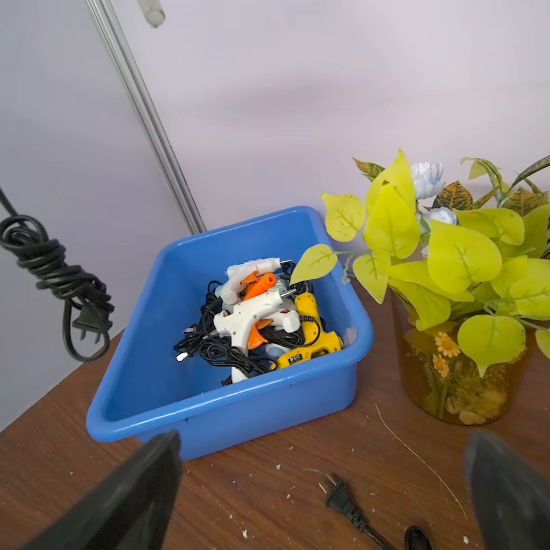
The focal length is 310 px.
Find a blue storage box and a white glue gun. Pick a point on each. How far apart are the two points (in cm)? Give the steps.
Blue storage box: at (157, 394), depth ≈ 41.8 cm
White glue gun: at (264, 266), depth ≈ 58.3 cm
Gap across the image ≈ 20.7 cm
Depth gap = 58.3 − 41.8 = 16.5 cm
Total distance = √(gap across the image² + depth gap²) = √(20.7² + 16.5²) = 26.5 cm
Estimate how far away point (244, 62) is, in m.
0.516
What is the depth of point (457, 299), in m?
0.232
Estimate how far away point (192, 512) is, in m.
0.355
